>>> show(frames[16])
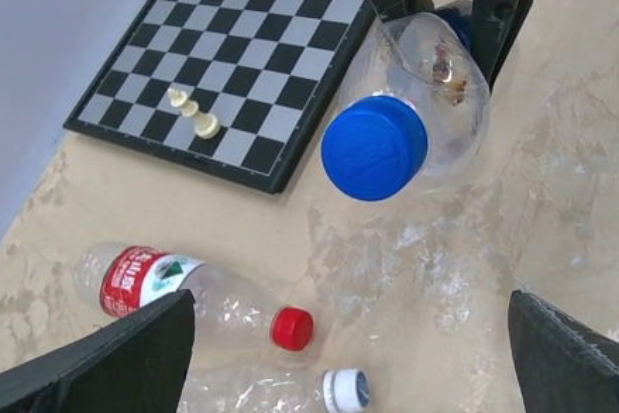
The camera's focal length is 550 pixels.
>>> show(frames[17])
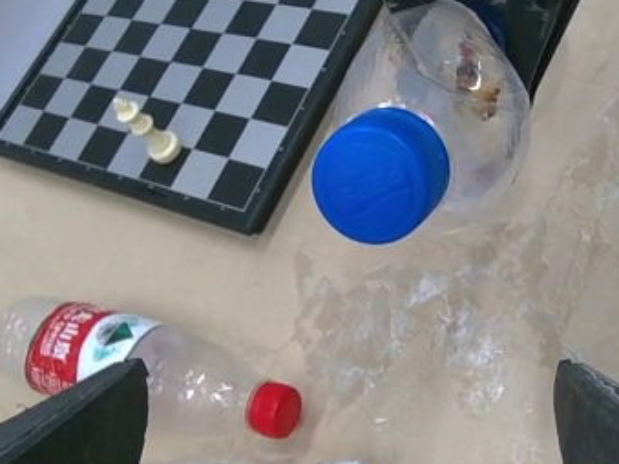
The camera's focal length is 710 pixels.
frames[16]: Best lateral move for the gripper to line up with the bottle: left.
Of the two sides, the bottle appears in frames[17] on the left.
